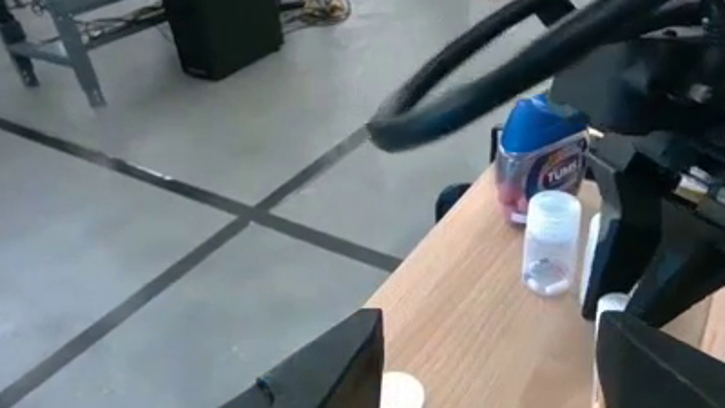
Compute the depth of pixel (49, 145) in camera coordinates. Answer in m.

3.001 meters.

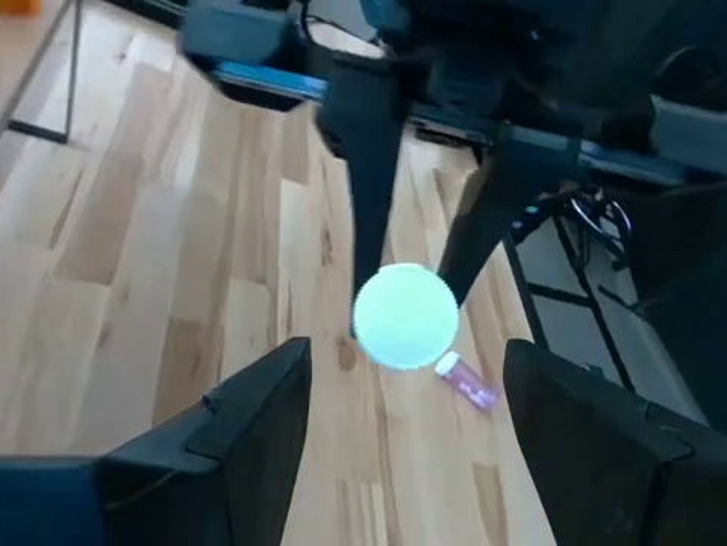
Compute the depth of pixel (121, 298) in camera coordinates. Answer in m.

0.373 meters.

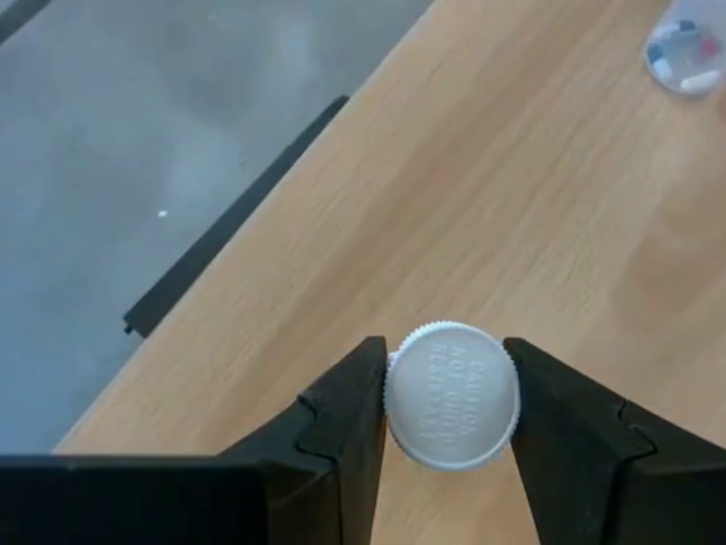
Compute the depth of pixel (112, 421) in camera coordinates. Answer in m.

0.153 meters.

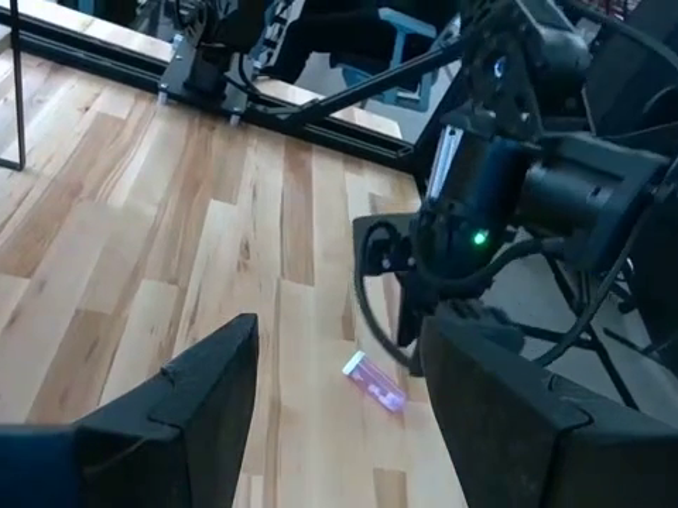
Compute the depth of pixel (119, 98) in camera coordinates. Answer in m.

0.615 meters.

